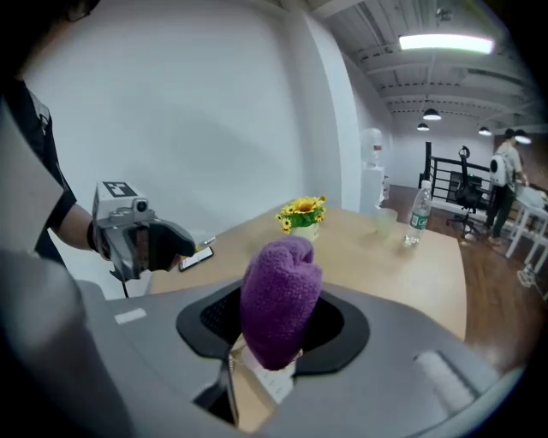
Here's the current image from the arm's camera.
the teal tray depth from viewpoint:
Not visible.
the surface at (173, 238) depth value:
155 mm.
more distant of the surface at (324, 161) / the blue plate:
Blue plate not found.
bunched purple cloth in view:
1.
